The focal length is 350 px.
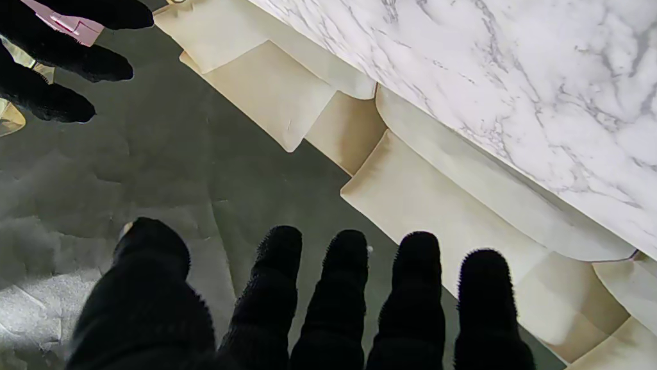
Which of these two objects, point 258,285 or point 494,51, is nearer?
point 258,285

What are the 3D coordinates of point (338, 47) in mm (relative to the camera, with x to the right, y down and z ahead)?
(13, -186, 482)

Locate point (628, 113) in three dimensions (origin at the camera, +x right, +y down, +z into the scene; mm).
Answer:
(172, -41, 209)

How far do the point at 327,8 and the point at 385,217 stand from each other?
352 millimetres

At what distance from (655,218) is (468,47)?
20.4 cm

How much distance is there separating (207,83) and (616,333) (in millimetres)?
800

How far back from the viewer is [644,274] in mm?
477

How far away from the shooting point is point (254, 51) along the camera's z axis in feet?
2.34

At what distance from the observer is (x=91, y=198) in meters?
0.75

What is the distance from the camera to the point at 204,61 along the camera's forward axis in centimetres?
72.1

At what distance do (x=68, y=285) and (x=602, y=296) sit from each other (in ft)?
3.24

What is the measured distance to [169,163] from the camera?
2.368 ft

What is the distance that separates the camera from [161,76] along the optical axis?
747 millimetres

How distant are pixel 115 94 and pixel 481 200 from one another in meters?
0.78

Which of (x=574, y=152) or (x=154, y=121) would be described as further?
(x=154, y=121)

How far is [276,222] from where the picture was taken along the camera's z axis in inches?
26.36

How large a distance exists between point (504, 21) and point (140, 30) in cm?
79.4

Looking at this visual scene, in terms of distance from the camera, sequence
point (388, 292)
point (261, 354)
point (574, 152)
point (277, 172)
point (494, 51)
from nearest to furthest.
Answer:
point (261, 354) < point (494, 51) < point (574, 152) < point (388, 292) < point (277, 172)

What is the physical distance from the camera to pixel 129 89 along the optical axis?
762 millimetres

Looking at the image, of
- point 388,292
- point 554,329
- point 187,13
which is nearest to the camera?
point 554,329

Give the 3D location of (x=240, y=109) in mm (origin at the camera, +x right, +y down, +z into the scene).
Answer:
(-179, -151, 706)

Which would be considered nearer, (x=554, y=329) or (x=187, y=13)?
(x=554, y=329)

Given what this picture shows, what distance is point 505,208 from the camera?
54.5cm
